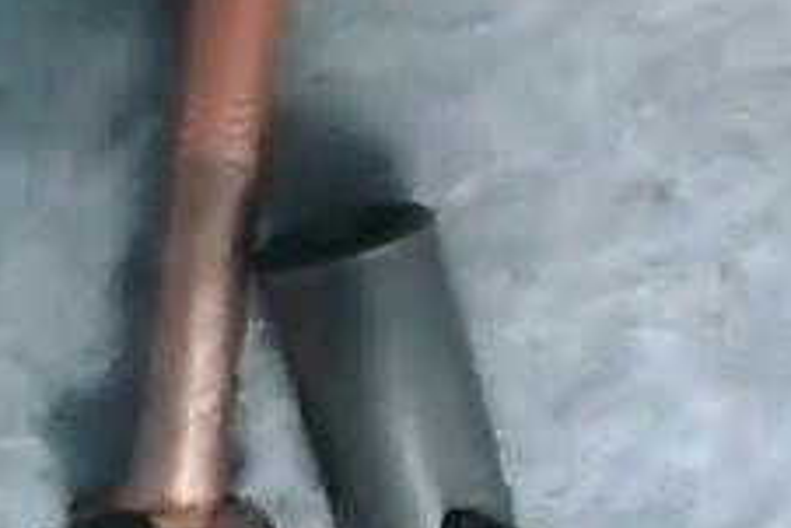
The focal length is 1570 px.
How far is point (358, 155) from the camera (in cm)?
15.7
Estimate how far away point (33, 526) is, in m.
0.165
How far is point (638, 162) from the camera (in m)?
0.157
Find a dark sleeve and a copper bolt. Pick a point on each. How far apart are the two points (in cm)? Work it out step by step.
Dark sleeve: at (383, 386), depth ≈ 15.1 cm
Copper bolt: at (215, 197), depth ≈ 15.1 cm
Gap across the image ≈ 2.4 cm
Depth gap = 15.1 − 15.1 = 0.0 cm
Distance = √(gap across the image² + depth gap²) = √(2.4² + 0.0²) = 2.4 cm
